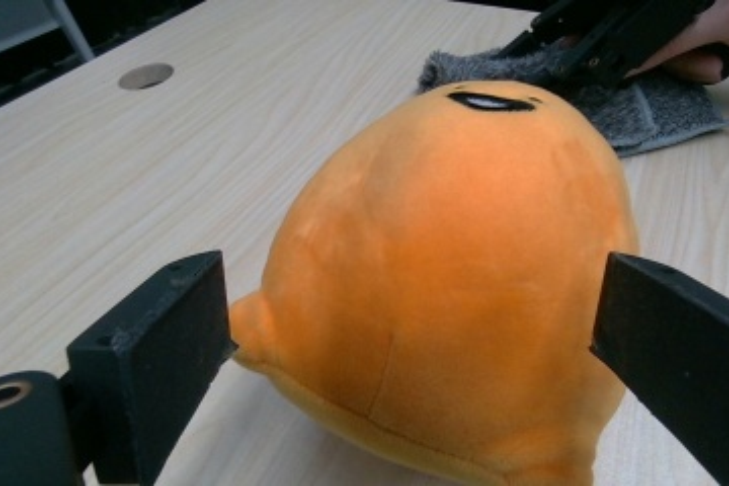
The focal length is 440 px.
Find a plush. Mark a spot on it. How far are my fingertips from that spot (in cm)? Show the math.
Where the fingertips would meet: pixel (410, 272), depth ≈ 11.4 cm
Plush: pixel (450, 284), depth ≈ 9.2 cm
Ahead = object depth − fingertip depth = 9.2 − 11.4 = -2.2 cm
Right of the fingertips ≈ 0.7 cm
Down from the fingertips ≈ 0.1 cm
Straight-line distance = √(ahead² + right² + down²) = √((-2.2)² + 0.7² + 0.1²) = 2.3 cm
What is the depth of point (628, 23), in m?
0.246
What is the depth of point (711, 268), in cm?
21.6
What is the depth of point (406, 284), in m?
0.092
